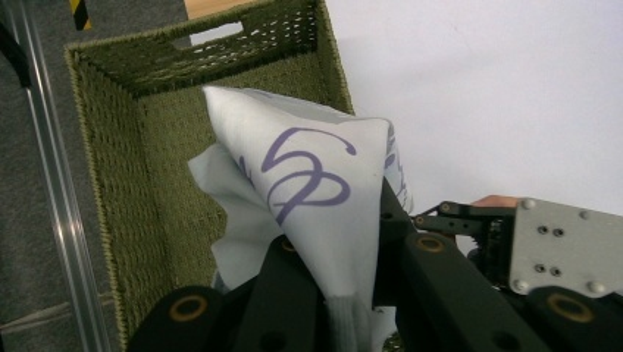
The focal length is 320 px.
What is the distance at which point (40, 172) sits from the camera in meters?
1.101

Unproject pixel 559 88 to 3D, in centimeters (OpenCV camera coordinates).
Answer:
(33.2, -11.8, 42.5)

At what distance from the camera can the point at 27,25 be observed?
3.646 ft

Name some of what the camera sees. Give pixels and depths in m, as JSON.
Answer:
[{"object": "cloth", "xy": [309, 182], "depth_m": 0.075}]

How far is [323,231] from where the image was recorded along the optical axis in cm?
7.1

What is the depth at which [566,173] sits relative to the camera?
1.366 ft

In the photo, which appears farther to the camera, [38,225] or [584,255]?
[38,225]

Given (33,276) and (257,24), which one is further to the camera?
(33,276)

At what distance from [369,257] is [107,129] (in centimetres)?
35.5

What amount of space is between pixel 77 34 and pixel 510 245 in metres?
1.441

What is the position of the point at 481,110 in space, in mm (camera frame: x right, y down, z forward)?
(225, -87, 422)

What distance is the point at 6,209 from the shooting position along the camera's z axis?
111.9 cm

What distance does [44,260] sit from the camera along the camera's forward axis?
1.104 m

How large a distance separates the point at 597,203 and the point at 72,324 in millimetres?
1460

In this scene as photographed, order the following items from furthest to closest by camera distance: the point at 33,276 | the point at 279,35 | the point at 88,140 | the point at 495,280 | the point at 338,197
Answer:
the point at 33,276, the point at 279,35, the point at 88,140, the point at 495,280, the point at 338,197

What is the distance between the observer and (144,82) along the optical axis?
1.289 feet

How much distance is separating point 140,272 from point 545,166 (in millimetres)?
507

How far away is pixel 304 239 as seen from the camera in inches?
2.80
